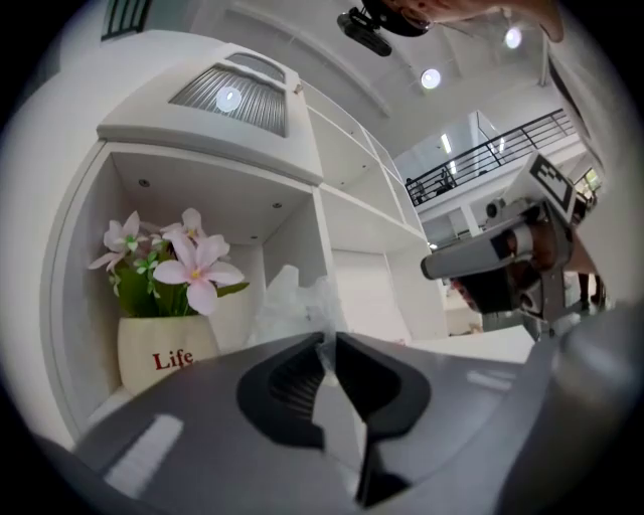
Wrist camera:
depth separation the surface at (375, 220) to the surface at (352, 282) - 7.5 inches
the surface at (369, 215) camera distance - 13.7 inches
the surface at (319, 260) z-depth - 7.7 inches
